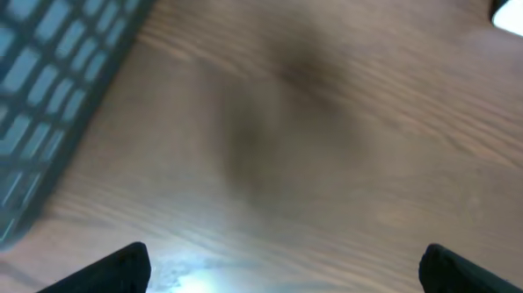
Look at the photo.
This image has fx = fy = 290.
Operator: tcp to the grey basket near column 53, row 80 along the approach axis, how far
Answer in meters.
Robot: 0.128 m.
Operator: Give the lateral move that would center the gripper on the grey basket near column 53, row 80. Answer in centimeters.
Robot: Left: 15.9 cm.
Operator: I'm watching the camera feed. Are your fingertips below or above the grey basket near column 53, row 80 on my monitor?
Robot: Below.
